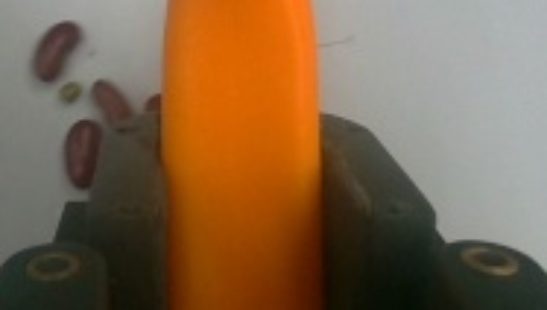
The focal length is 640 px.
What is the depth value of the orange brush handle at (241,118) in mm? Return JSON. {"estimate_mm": 77}
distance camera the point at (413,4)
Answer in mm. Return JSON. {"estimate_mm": 209}
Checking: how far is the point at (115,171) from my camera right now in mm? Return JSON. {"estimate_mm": 84}
